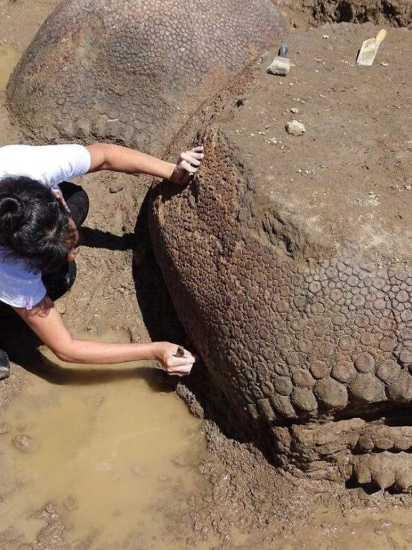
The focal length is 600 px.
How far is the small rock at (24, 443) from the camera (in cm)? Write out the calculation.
Edge pixels: (12, 443), (33, 444)
True span ~ 7.1 cm
Apparent span = sqrt((33 - 12)**2 + (444 - 443)**2) = 21 px
Depth = focal length * true span / apparent span = 600 * 7.1 / 21 = 202.9 cm
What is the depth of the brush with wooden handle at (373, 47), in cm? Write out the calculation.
Edge pixels: (382, 28), (363, 66)
True span ~ 15.1 cm
Apparent span = sqrt((382 - 363)**2 + (66 - 28)**2) = 42 px
Depth = focal length * true span / apparent span = 600 * 15.1 / 42 = 215.7 cm
